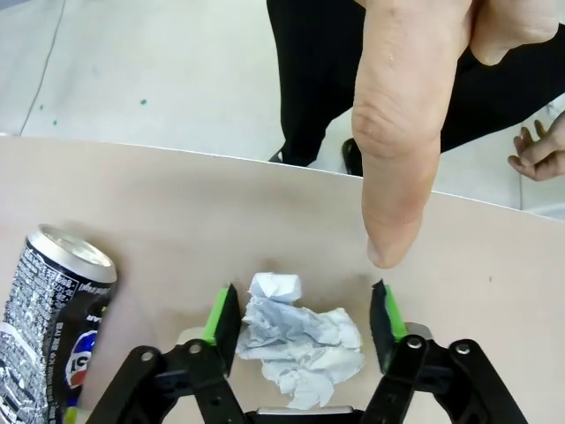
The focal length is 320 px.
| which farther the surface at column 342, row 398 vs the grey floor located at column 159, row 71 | grey floor located at column 159, row 71 |
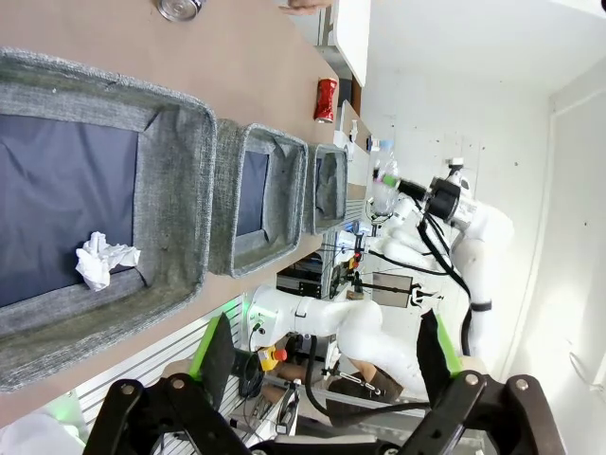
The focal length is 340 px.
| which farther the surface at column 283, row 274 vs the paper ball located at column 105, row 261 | surface at column 283, row 274 |
